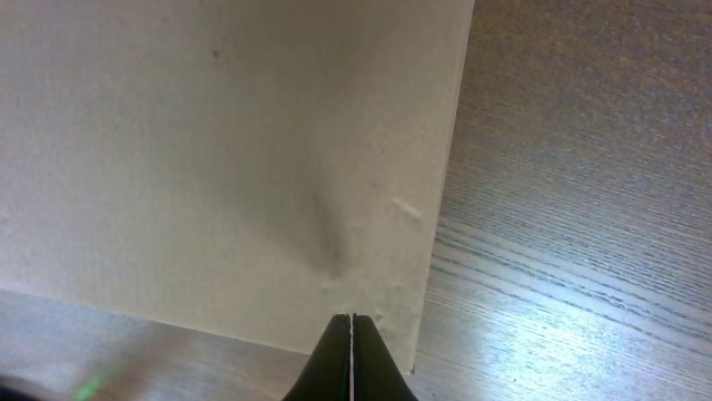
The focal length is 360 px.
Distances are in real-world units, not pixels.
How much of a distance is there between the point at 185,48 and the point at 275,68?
60 mm

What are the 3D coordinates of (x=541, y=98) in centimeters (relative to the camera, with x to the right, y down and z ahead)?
(10.0, -5.4, 19.1)

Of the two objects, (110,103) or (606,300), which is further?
(110,103)

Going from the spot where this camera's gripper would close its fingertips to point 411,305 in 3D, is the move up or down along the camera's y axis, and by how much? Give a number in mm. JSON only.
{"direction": "down", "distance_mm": 38}

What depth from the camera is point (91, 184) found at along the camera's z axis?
26.9 centimetres

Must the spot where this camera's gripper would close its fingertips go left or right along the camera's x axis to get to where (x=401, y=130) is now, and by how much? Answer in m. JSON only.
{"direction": "right", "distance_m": 0.028}

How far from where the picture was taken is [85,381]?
35.9 centimetres

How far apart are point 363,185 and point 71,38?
21.4cm

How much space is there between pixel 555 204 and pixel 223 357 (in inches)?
11.07

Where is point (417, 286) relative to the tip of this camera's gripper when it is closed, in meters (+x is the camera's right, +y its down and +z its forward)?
(0.044, 0.024, 0.149)

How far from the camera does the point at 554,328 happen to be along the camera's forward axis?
9.25 inches

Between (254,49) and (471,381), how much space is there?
268 mm

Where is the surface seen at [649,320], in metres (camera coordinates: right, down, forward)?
(0.183, 0.074, 0.220)

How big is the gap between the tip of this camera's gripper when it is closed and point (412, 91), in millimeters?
147

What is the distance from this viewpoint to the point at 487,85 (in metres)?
0.19

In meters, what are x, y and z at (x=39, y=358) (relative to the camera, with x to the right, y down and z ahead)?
(-0.315, 0.160, 0.360)

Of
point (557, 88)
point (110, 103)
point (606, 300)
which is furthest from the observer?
point (110, 103)

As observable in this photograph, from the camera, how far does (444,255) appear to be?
9.18 inches

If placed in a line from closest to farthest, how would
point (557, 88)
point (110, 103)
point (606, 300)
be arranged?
1. point (557, 88)
2. point (606, 300)
3. point (110, 103)

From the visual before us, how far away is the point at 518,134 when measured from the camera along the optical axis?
19.9cm

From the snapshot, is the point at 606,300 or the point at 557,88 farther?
the point at 606,300

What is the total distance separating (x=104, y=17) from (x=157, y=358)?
27.7 cm

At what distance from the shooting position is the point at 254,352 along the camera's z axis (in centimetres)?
29.7

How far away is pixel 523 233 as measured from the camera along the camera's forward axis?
21.8 centimetres

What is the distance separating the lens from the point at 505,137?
0.661 feet

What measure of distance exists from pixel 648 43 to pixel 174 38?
0.26 m
